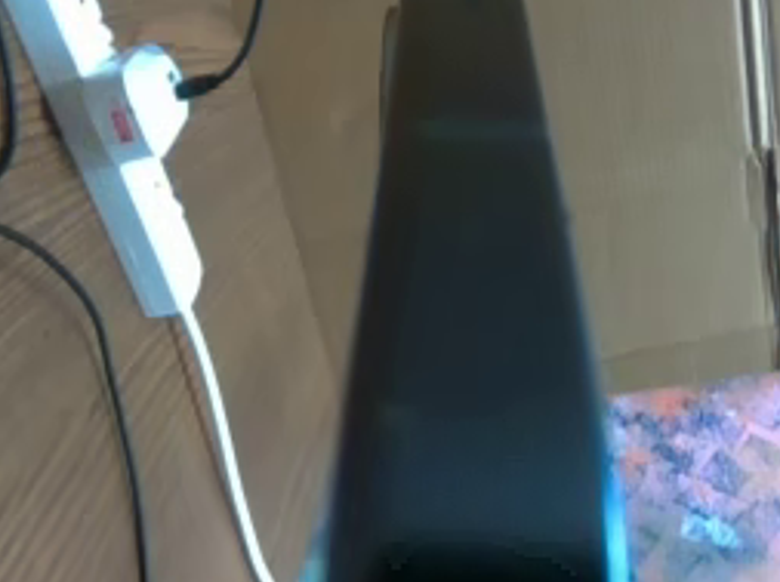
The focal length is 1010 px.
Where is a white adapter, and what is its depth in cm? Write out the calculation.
Position in the image: (109, 87)
Edges: (71, 151), (184, 102)
Apparent size = √((184 - 71)² + (151 - 102)²) = 123 px
Real size ≈ 6.6 cm
Distance = focal length × real size / apparent size = 1010 × 6.6 / 123 = 54.2 cm
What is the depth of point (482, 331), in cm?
6.4
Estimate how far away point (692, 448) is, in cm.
101.5
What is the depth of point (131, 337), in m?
0.576
